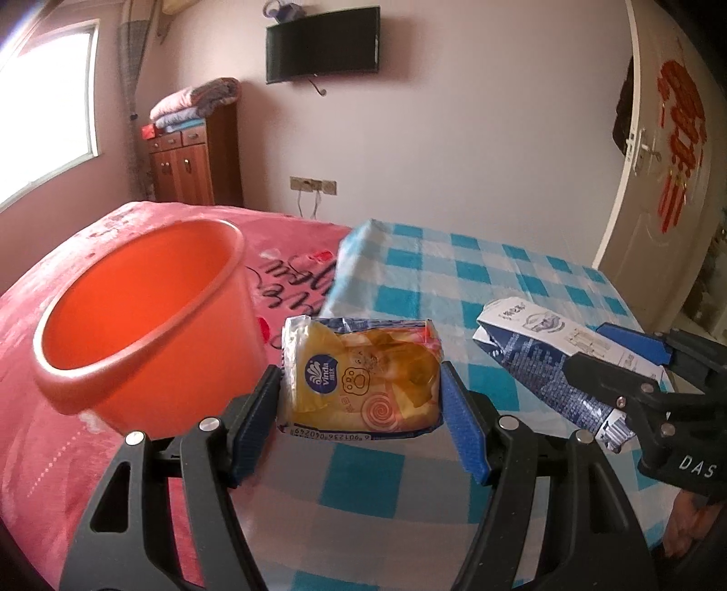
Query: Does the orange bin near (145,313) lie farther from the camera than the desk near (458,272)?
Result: no
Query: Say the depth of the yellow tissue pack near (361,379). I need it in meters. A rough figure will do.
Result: 0.11 meters
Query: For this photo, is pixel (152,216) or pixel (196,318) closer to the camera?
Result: pixel (196,318)
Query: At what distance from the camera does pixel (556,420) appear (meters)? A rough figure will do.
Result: 0.21 meters
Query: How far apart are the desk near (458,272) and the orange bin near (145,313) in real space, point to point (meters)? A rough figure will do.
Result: 0.43 meters
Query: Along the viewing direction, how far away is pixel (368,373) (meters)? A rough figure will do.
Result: 0.11 meters
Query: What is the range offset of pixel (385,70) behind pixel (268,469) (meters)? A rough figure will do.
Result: 0.93 meters
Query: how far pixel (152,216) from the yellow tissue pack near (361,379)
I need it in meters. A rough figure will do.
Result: 1.22 meters
